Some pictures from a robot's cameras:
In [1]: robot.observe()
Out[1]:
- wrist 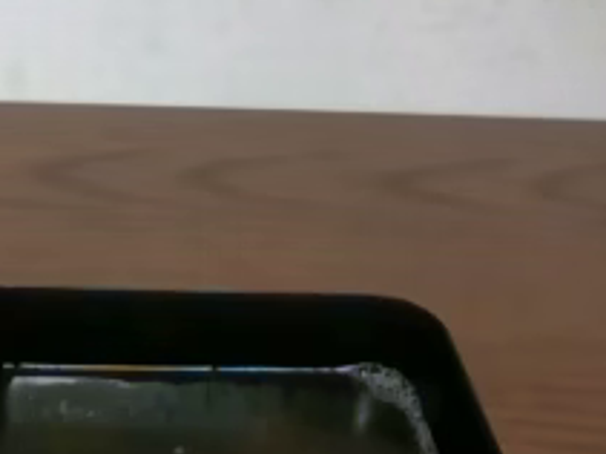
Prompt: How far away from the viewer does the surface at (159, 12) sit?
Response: approximately 58.0 centimetres

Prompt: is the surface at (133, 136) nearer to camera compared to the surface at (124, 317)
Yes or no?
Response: no

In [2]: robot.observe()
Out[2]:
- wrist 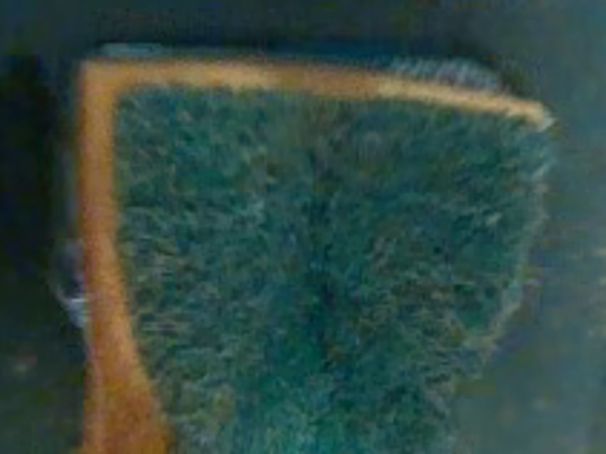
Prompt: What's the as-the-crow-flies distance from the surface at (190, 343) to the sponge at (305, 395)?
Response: approximately 1.4 centimetres

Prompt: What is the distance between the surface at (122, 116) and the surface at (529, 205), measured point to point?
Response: approximately 4.9 centimetres

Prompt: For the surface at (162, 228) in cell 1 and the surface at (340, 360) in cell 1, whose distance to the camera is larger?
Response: the surface at (162, 228) in cell 1

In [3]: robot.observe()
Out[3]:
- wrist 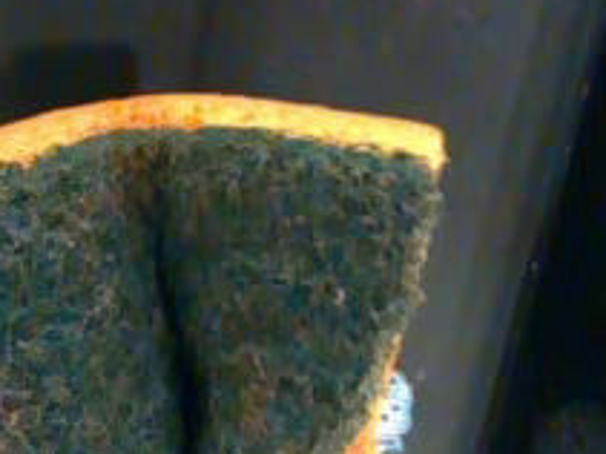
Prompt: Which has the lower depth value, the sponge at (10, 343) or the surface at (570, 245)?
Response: the sponge at (10, 343)

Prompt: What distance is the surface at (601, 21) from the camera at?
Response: approximately 17.4 centimetres

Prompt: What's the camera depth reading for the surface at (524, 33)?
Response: approximately 17.3 centimetres

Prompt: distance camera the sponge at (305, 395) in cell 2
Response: approximately 10.7 centimetres

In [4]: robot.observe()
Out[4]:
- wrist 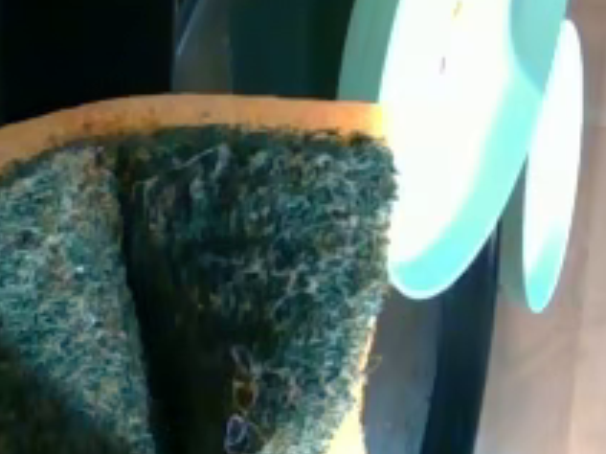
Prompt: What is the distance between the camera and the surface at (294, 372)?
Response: approximately 8.3 centimetres

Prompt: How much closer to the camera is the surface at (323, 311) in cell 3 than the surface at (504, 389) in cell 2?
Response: 6.0 centimetres

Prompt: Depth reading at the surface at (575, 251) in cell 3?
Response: approximately 17.3 centimetres

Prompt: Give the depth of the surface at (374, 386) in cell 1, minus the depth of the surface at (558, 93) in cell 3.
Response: 19.7 centimetres

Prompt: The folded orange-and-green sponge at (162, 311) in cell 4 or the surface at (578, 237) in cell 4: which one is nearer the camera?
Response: the folded orange-and-green sponge at (162, 311) in cell 4

